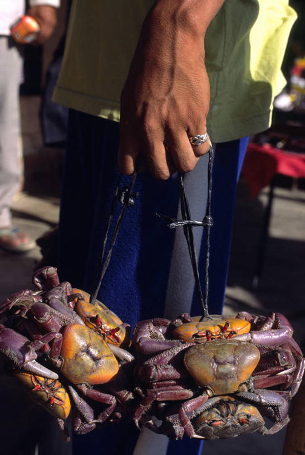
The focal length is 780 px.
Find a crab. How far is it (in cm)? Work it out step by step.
Pixel: (230, 416)
Edge pixels: (161, 426), (287, 408)
Apparent size = √((287 - 161)² + (426 - 408)²) = 127 px
Actual size ≈ 11.4 cm
Distance from the camera = focal length × actual size / apparent size = 780 × 11.4 / 127 = 70.0 cm
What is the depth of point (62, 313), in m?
0.720
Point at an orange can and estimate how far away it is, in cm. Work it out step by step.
Pixel: (25, 29)
Edge pixels: (15, 40), (35, 19)
Apparent size = √((35 - 15)² + (40 - 19)²) = 29 px
Actual size ≈ 6.1 cm
Distance from the camera = focal length × actual size / apparent size = 780 × 6.1 / 29 = 164.1 cm
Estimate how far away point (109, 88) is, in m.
0.783
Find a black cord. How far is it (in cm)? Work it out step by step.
Pixel: (189, 233)
Edge pixels: (201, 319), (211, 146)
Apparent size = √((211 - 201)² + (319 - 146)²) = 173 px
Actual size ≈ 16.4 cm
Distance from the camera = focal length × actual size / apparent size = 780 × 16.4 / 173 = 73.9 cm
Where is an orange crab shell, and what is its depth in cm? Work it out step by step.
Pixel: (211, 328)
Edge pixels: (172, 333), (250, 324)
Apparent size = √((250 - 172)² + (333 - 324)²) = 79 px
Actual size ≈ 7.3 cm
Distance from the camera = focal length × actual size / apparent size = 780 × 7.3 / 79 = 72.1 cm
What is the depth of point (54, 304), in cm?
72.1
